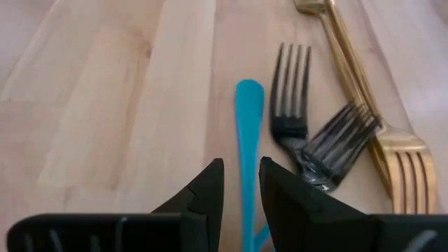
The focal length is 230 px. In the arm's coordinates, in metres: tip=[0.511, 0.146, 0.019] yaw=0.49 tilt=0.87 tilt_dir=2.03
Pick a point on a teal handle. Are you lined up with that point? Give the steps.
Teal handle: at (248, 151)
Spot straight below the gripper: (240, 178)
Error right in the picture ~ 0.005 m
Error up in the picture ~ 0.016 m
Picture right, in the arm's axes = (cos(yaw), sin(yaw)) = (cos(0.49), sin(0.49)) = (0.882, 0.471)
Picture up, in the arm's axes = (-sin(yaw), cos(yaw)) = (-0.471, 0.882)
Move = error right * picture right + error up * picture up = 0.005 * (0.882, 0.471) + 0.016 * (-0.471, 0.882) = (-0.003, 0.016) m
Target = tip + move = (0.511, 0.146) + (-0.003, 0.016) = (0.508, 0.162) m
Length of the move = sqrt((-0.003)**2 + 0.016**2) = 0.016 m
Lined up (within 0.02 m)? 0.016 < 0.02, so yes
